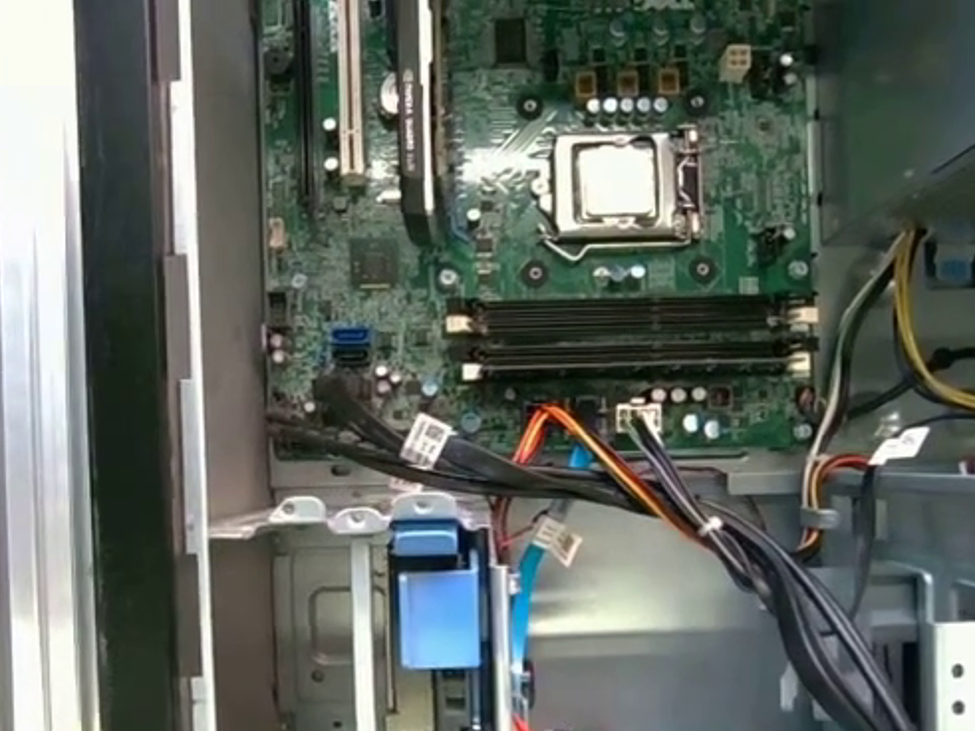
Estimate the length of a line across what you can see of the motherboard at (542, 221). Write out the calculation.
Actual size ≈ 24.3 cm
Edge pixels: (267, 221), (811, 221)
Apparent size = 811 - 267 = 544 px
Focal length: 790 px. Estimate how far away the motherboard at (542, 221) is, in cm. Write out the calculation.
Distance = focal length · actual size / apparent size = 790 · 24.3 / 544 = 35.3 cm
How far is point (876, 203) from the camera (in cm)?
31.2
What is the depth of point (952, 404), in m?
0.320
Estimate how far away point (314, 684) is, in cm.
36.6
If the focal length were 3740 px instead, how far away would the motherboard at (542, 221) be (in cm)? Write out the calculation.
Distance = focal length · actual size / apparent size = 3740 · 24.3 / 544 = 167.1 cm
